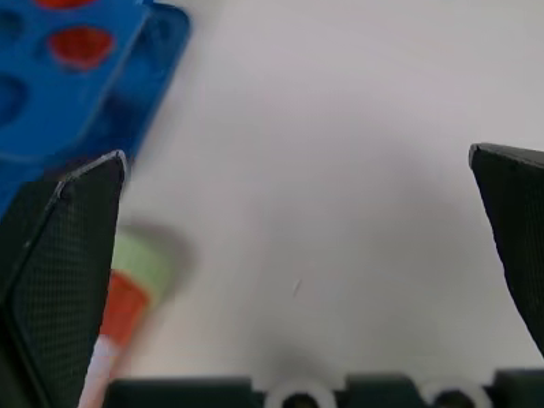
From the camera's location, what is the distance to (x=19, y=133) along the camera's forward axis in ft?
0.538

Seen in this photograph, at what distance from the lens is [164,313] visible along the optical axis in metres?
0.183

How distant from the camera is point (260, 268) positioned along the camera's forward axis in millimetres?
193

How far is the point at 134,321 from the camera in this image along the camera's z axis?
0.540 feet

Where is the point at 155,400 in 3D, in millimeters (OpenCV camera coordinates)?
(-11, 19, 53)

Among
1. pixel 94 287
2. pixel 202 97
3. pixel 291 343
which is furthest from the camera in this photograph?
pixel 202 97

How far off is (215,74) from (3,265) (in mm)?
190

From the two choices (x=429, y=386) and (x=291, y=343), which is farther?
(x=291, y=343)

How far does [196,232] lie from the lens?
199 millimetres

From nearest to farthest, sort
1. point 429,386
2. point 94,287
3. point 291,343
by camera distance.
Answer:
1. point 429,386
2. point 94,287
3. point 291,343

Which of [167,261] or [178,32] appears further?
[178,32]

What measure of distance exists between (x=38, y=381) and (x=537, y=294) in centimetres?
7.1

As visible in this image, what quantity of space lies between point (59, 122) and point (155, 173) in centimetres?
5.1

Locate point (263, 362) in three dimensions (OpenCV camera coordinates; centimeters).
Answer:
(-0.3, 5.0, 17.7)

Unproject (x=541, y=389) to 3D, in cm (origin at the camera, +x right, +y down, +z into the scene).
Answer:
(2.6, 1.8, 5.4)

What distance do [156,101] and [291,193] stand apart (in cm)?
6.9

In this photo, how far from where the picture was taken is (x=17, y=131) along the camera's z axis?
164 millimetres

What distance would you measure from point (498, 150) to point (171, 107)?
0.159m

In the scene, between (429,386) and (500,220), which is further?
(500,220)

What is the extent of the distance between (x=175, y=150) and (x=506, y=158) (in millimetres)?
148

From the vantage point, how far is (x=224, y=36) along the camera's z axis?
0.842 feet

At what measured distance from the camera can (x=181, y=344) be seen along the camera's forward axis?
7.00 inches

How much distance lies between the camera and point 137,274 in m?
0.171
